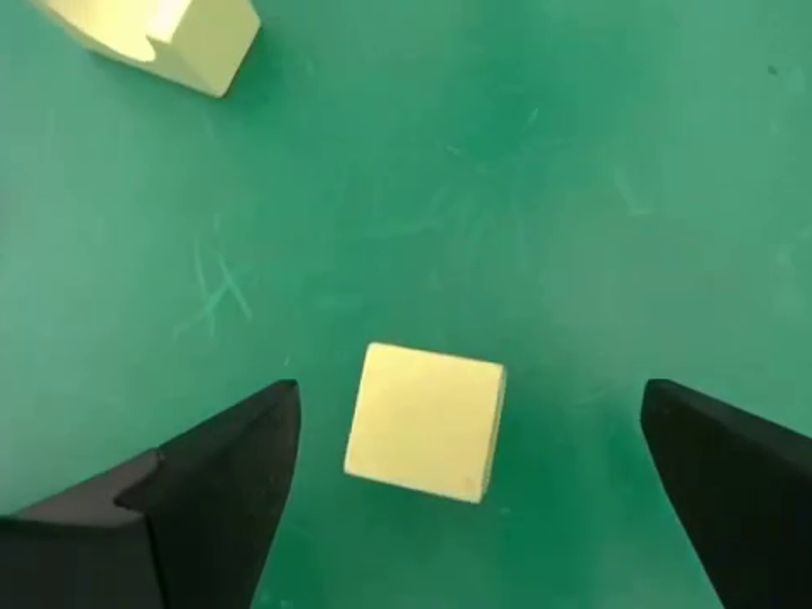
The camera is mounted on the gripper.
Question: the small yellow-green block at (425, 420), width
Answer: 3.3cm

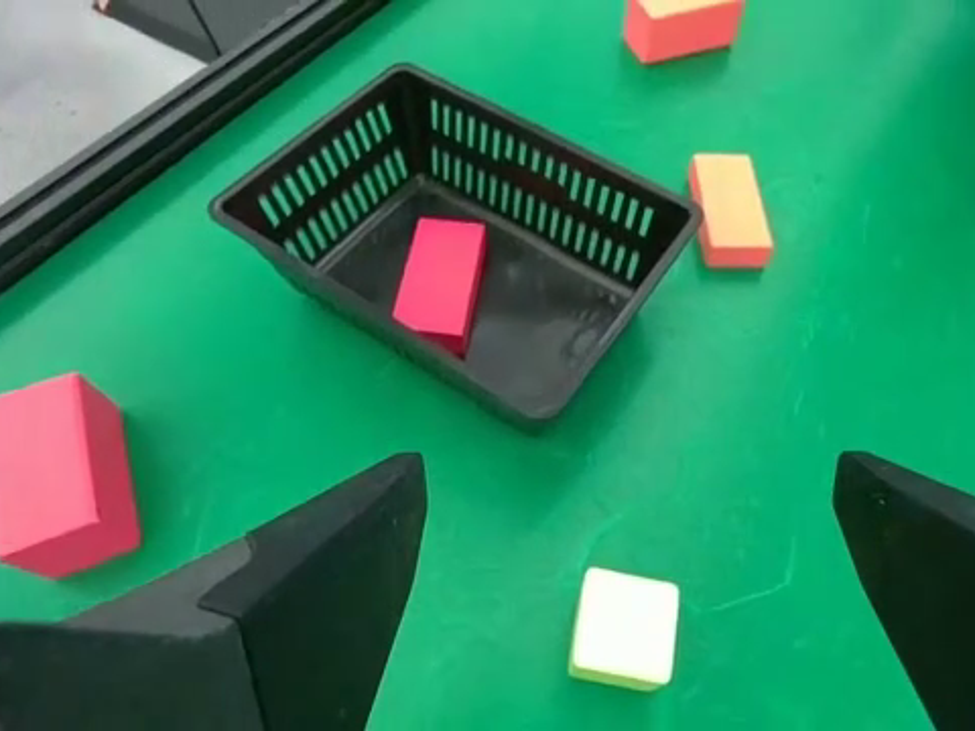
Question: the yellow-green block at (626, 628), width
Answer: 3.2cm

